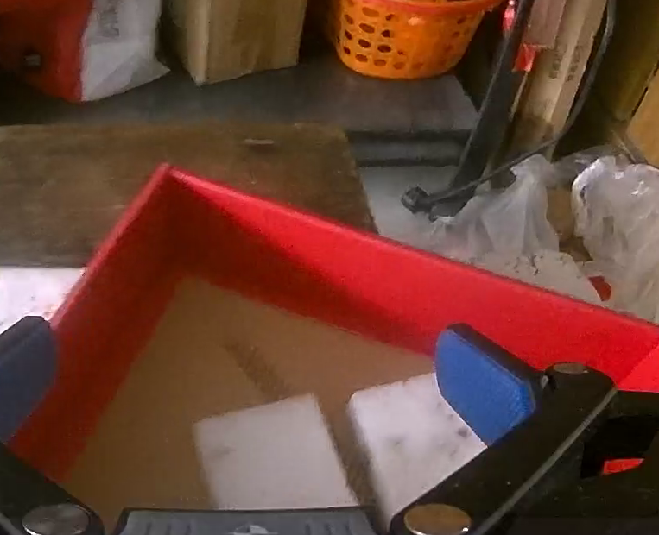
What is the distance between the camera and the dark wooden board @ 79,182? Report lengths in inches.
15.8in
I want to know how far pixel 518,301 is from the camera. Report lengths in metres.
0.308m
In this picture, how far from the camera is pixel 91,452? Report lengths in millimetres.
281mm
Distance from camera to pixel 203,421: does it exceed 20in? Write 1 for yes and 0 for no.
0
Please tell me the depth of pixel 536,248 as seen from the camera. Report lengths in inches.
24.7in
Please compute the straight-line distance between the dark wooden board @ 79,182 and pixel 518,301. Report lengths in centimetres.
28.4cm
